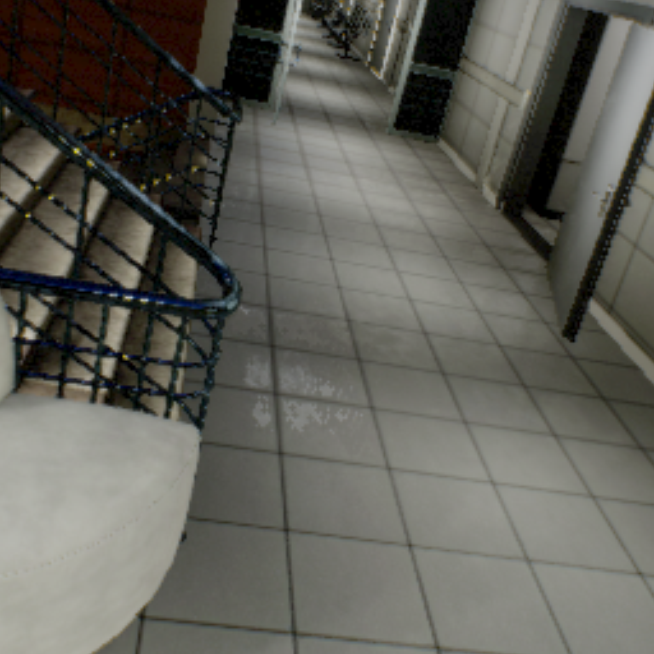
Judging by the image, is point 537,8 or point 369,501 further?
point 537,8

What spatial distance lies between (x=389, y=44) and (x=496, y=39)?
5880 millimetres

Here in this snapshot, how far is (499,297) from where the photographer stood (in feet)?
19.9

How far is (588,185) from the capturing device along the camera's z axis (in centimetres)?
598

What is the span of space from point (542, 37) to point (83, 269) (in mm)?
5685

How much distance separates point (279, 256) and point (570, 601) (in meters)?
3.24

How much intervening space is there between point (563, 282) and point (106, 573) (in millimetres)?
4532

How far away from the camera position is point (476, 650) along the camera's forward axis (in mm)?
2931

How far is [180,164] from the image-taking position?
7266 mm

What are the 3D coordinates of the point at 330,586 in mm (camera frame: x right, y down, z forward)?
(10, 917, 3032)

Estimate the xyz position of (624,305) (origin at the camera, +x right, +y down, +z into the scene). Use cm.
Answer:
(208, -18, 580)

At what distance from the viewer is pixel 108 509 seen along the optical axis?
2.21m

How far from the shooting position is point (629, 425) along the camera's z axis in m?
4.71

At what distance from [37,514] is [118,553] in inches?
9.7

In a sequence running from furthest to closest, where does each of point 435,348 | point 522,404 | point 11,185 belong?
point 435,348 → point 522,404 → point 11,185

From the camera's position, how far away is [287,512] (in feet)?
11.0

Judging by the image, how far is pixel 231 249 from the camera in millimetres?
5722

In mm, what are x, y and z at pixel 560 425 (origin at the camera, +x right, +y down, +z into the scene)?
(1262, 510, 4524)

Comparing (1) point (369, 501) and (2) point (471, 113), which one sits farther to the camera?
(2) point (471, 113)

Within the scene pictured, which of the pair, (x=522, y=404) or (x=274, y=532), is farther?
(x=522, y=404)

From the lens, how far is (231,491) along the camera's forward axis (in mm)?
3367

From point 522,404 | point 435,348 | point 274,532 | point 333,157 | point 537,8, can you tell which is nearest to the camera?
point 274,532

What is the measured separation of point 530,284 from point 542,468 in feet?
8.77
